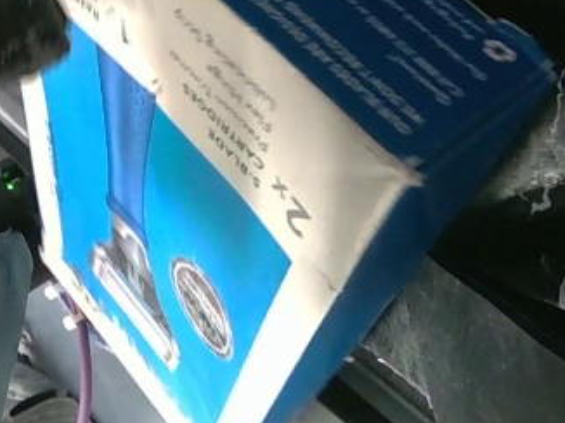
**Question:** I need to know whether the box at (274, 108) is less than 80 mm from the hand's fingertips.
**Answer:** yes

